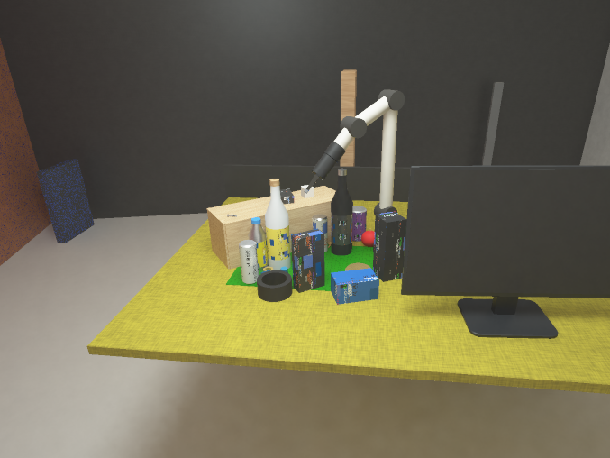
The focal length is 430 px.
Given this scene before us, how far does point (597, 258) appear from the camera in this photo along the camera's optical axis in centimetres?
103.9

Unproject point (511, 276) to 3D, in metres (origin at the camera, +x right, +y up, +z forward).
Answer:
(0.527, -0.121, 1.077)

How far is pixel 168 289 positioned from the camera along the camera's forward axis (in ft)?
4.345

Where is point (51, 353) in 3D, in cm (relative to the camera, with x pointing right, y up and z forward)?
(-142.7, -70.4, 241.8)

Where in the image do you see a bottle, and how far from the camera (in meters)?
(260, 242), 1.379 meters

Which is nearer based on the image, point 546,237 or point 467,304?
point 546,237

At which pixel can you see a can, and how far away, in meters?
(359, 223), 1.579 meters

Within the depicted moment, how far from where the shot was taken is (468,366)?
3.175 ft

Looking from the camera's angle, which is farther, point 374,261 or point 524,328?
point 374,261

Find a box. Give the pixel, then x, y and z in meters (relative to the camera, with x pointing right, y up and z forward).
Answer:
(389, 245), at (0.256, -0.050, 1.283)

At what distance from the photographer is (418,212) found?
1030mm

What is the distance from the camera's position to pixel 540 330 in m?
1.066

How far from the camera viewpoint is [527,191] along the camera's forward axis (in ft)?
3.244

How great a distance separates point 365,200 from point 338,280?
888 millimetres

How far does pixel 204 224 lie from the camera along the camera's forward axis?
180.7 centimetres

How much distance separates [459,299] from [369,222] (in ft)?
2.076

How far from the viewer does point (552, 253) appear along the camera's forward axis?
1044 mm

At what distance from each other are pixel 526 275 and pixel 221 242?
92.6 centimetres

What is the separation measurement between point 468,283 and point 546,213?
25.1cm

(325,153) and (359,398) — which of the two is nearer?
(325,153)
